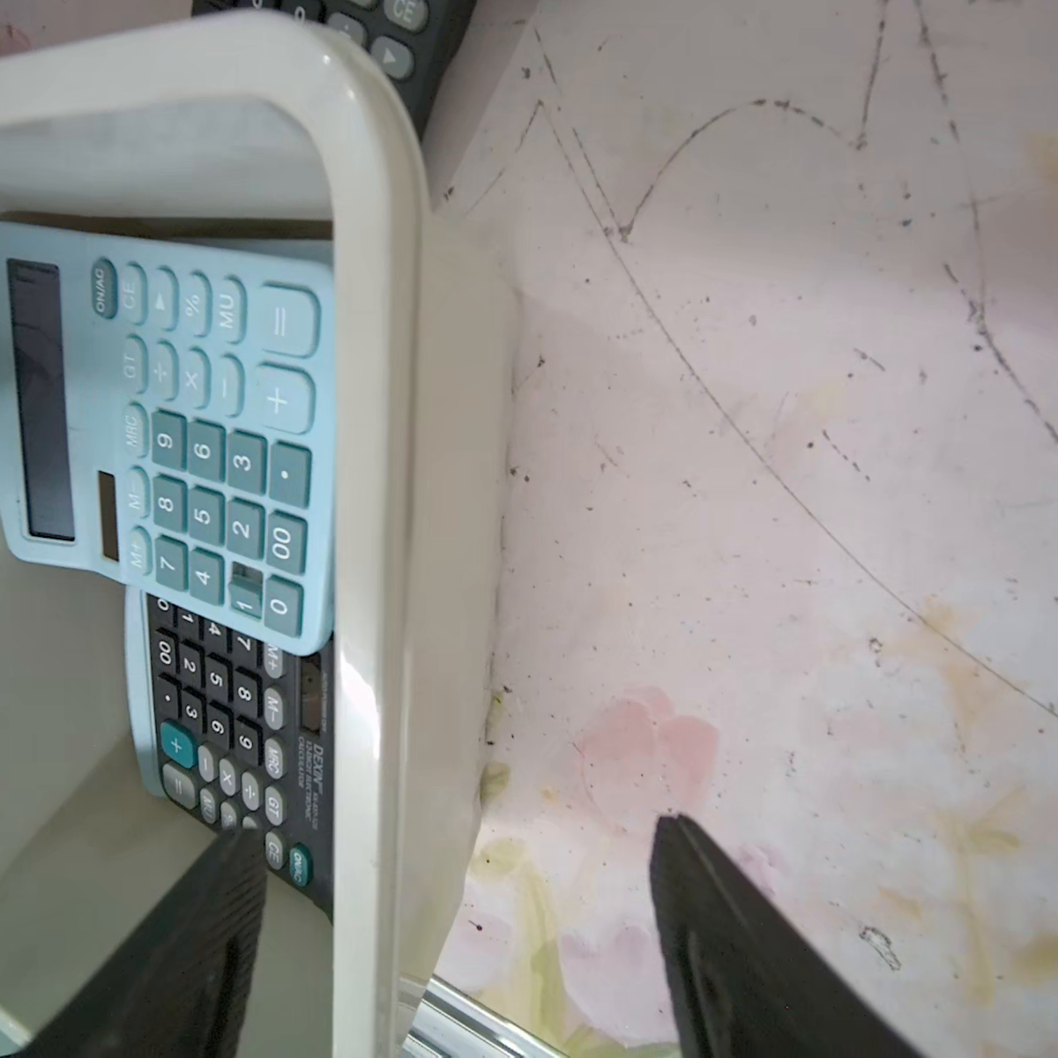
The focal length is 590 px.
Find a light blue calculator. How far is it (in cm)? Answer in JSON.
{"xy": [157, 354], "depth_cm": 19.7}
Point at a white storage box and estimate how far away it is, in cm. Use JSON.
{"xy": [234, 115], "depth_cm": 11.1}
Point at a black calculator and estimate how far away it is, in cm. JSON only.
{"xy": [410, 34], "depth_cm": 20.8}
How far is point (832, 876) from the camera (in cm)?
23.0
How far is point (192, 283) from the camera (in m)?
0.18
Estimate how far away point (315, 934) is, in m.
0.24
